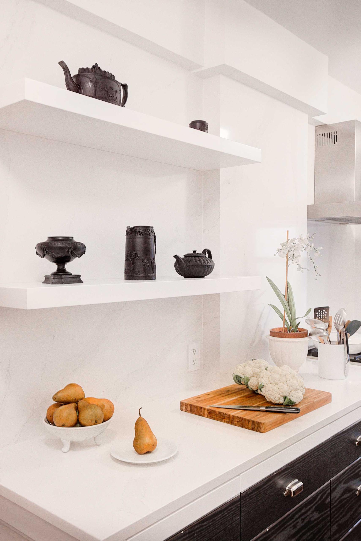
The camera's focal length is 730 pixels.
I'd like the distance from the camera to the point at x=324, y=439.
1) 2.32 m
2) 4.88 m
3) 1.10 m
1
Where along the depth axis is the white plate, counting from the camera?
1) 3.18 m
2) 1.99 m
2
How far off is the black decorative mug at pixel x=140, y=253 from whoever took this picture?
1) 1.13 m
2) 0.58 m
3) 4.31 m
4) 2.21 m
4
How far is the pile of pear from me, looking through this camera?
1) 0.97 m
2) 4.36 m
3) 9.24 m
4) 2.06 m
4
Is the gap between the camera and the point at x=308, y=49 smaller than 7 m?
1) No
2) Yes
2
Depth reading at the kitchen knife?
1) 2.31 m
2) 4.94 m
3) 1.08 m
1
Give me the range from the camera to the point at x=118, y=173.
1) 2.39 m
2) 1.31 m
1
